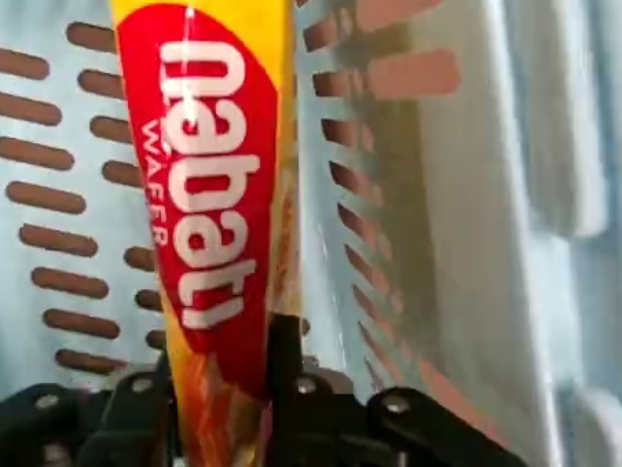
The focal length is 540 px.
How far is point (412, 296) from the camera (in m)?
0.172
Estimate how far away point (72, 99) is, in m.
0.249
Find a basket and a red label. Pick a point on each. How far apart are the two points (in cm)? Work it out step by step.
Basket: pixel (493, 259), depth ≈ 11.6 cm
Red label: pixel (202, 99), depth ≈ 8.9 cm
Offset in the image plane ≈ 6.8 cm
Depth offset = 11.6 − 8.9 = 2.7 cm
Distance = √(offset in the image plane² + depth offset²) = √(6.8² + 2.7²) = 7.3 cm
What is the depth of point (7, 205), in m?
0.254
